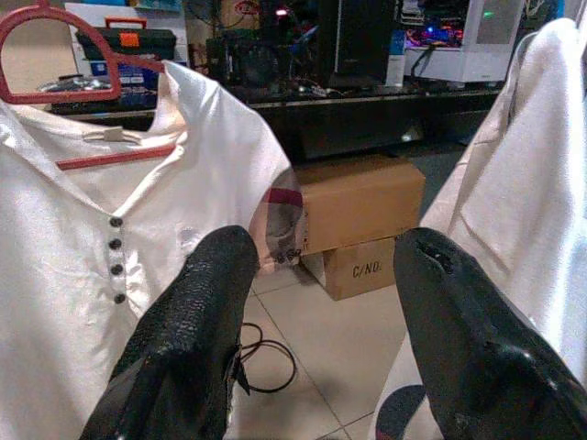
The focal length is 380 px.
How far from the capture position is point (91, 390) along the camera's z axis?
37.2 cm

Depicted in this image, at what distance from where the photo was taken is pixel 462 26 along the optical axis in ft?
3.938

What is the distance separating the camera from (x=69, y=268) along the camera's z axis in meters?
0.328

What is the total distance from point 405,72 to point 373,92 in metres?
0.332

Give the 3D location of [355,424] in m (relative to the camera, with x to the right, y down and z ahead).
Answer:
(0.143, 0.506, 0.914)

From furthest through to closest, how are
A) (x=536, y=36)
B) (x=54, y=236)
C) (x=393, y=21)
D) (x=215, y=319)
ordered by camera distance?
(x=393, y=21), (x=54, y=236), (x=536, y=36), (x=215, y=319)

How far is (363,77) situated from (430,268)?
1.006m

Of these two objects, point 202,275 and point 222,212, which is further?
point 222,212

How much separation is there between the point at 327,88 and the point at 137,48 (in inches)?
24.40

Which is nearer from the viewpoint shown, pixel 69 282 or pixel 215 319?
pixel 215 319

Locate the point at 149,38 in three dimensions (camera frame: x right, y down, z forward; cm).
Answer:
(-45.0, -55.2, 115.1)

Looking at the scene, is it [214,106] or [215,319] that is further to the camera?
[214,106]

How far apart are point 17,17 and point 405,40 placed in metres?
1.268

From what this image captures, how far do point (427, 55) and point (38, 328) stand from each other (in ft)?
4.219

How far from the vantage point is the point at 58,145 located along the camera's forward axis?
317 millimetres

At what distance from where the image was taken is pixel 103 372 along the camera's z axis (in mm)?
369

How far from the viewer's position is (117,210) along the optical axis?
13.55 inches

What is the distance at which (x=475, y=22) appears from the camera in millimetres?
1085

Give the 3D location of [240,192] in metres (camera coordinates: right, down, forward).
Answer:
(-0.063, -0.028, 0.427)

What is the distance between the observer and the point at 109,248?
1.140ft

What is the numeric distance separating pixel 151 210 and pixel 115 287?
8.2 centimetres

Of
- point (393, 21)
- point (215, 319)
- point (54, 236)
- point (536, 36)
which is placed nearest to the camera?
point (215, 319)

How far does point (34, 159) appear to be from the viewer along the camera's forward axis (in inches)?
11.00
